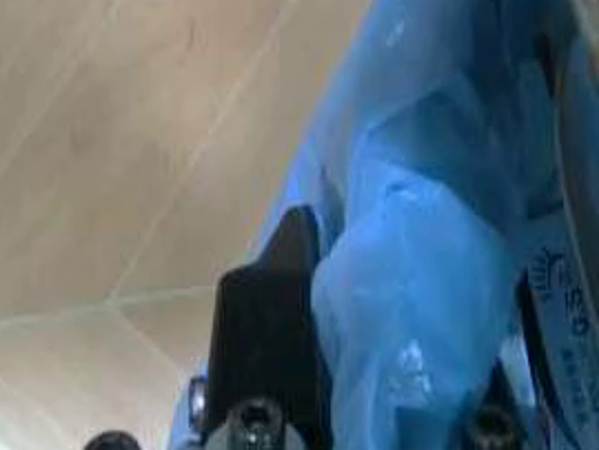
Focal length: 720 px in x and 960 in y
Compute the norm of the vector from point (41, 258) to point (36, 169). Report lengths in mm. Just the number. 64
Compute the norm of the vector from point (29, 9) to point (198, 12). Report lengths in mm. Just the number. 164
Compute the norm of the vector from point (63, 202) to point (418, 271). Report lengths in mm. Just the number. 582
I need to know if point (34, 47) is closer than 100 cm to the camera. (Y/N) Y
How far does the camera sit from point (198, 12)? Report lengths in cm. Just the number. 73.3
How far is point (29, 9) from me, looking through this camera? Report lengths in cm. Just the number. 67.5
